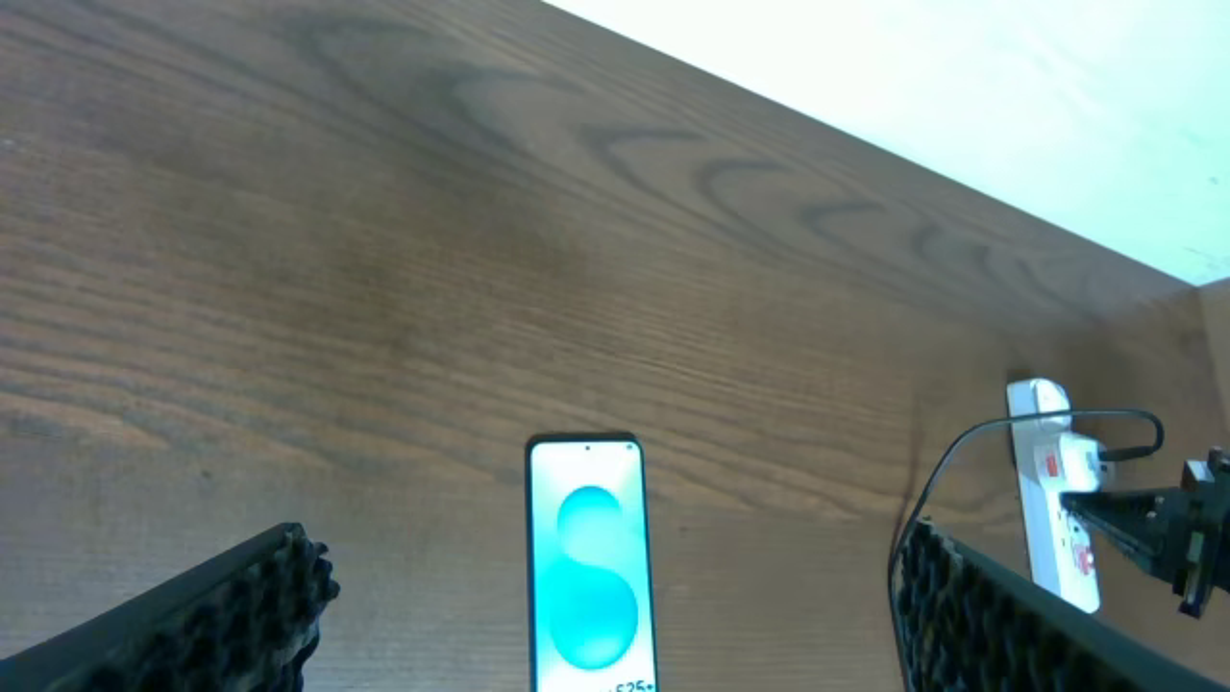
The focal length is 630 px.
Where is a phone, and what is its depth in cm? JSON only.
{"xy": [587, 518], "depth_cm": 36.8}
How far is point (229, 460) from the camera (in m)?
0.303
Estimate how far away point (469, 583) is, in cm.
33.8
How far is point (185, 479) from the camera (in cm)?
29.3
